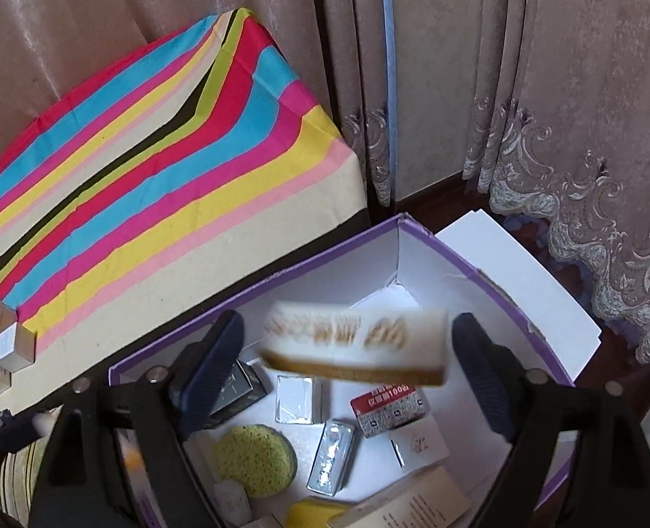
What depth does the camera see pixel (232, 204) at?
about 28.9 centimetres
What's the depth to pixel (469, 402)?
about 24.6 centimetres
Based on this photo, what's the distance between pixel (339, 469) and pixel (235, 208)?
about 25.9 centimetres
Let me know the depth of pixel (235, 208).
about 28.5 centimetres
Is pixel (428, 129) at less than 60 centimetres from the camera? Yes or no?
no
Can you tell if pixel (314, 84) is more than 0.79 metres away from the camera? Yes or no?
no
